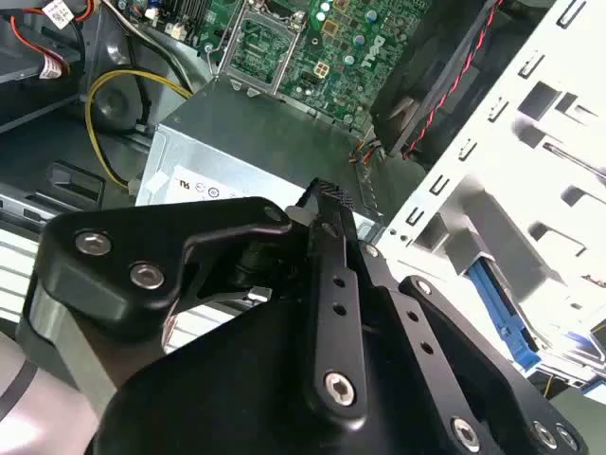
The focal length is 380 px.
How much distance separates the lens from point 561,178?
36.6 cm

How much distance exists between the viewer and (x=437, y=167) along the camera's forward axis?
0.626 ft

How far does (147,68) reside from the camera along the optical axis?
32.6cm

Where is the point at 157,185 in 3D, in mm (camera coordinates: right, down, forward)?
(-84, -24, 220)

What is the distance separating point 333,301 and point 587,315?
536mm

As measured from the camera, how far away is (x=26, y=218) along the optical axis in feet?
0.74

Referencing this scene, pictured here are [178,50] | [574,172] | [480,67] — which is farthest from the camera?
[574,172]

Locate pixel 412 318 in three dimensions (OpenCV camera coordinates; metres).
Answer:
(0.028, 0.023, 0.095)

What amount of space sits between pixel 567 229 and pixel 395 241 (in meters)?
0.29

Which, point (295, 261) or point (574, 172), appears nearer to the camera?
point (295, 261)

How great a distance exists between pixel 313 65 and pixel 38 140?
226mm

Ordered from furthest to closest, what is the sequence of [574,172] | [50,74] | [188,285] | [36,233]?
[574,172]
[50,74]
[36,233]
[188,285]

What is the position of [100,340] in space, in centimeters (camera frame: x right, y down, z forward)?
(-3.6, 2.1, 6.7)

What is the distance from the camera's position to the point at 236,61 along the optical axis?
0.31 metres

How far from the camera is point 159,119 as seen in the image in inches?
13.90

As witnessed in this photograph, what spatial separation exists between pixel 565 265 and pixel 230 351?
1.539 feet

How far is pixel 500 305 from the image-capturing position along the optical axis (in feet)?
1.09

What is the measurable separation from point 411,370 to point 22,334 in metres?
0.08

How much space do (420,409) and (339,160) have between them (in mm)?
230

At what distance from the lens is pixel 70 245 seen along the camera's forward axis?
6.9 cm

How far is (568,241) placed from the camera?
15.55 inches

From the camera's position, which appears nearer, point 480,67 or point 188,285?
point 188,285
